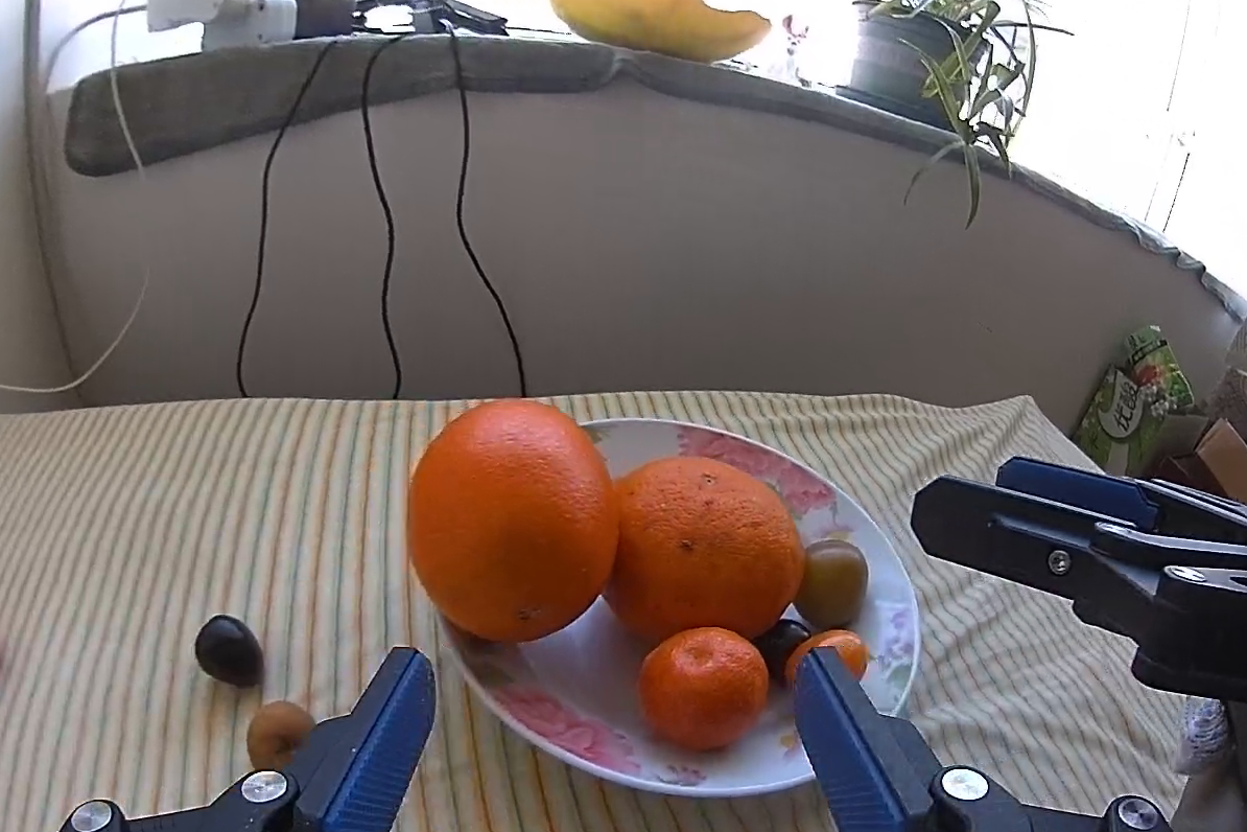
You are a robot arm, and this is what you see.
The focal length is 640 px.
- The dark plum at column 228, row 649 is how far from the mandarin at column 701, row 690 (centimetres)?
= 15
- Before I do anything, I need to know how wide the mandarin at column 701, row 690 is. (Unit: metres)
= 0.04
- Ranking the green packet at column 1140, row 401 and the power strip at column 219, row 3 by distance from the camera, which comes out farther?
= green packet
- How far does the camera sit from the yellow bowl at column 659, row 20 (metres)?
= 0.37
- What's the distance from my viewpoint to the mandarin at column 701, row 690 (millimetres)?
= 170
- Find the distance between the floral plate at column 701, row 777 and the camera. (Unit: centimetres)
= 16
